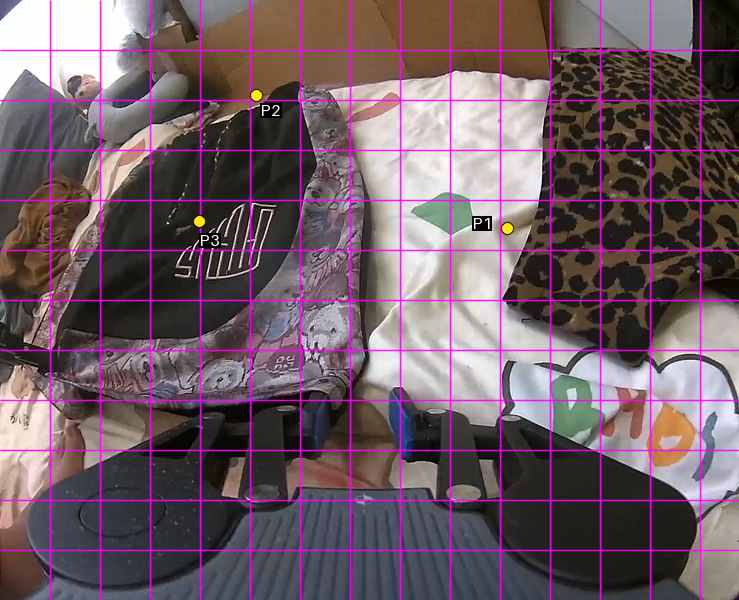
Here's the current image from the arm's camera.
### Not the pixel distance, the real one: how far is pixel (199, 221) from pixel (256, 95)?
22.5in

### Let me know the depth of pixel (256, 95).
26.8in

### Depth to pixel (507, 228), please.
8.8in

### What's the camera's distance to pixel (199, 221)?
12.7in

